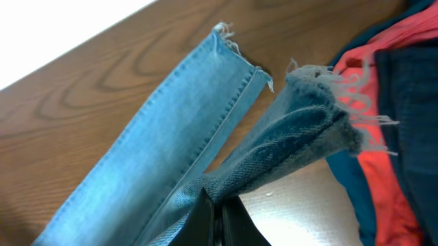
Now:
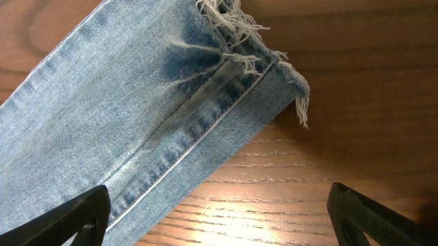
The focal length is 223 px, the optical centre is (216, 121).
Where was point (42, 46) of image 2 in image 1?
[145, 71]
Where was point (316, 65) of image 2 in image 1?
[261, 45]
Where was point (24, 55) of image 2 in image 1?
[136, 78]
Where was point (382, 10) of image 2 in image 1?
[276, 21]
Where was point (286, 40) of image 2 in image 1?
[248, 39]
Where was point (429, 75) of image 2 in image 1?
[296, 37]
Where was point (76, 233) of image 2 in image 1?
on the gripper
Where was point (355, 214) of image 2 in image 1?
on the gripper
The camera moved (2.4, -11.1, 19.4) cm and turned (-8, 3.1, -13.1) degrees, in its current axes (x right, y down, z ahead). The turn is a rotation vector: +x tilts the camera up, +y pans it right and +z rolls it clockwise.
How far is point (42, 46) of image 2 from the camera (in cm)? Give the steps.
In image 1: (145, 71)
Lens distortion: small
Without the rotation = (145, 71) rotated by (8, -3.1, 13.1) degrees = (146, 18)
Shift in x = 146 − 42 = 104 px
Pixels from centre = 146 − 216 = -70 px
Depth = (focal length × move right − pixels from centre × move ahead) ÷ shift = (223 × 2.4 − (-70) × 19.4) ÷ 104 = (535.2 − (-1358)) ÷ 104 = 1893.2 ÷ 104 = 18.2 cm
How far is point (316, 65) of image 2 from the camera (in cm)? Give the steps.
In image 1: (261, 45)
Lens distortion: small
Without the rotation = (261, 45) rotated by (8, -3.1, 13.1) degrees = (271, 21)
Shift in x = 271 − 316 = -45 px
Pixels from centre = 271 − 216 = 55 px
Depth = (focal length × move right − pixels from centre × move ahead) ÷ shift = (223 × 2.4 − 55 × 19.4) ÷ (-45) = (535.2 − 1067) ÷ (-45) = -531.8 ÷ (-45) = 11.8 cm
